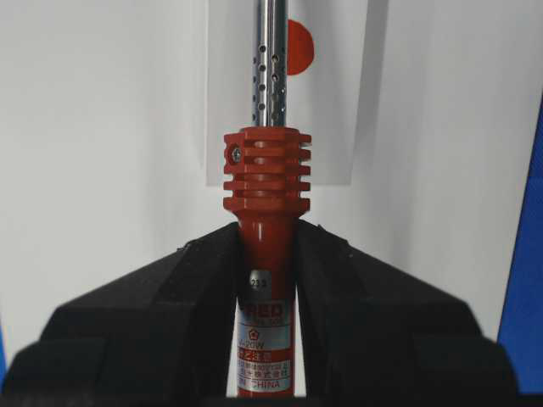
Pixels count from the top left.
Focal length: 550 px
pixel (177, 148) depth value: 0.216 m
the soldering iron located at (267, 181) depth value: 0.144 m
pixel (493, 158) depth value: 0.236 m
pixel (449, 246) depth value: 0.247 m
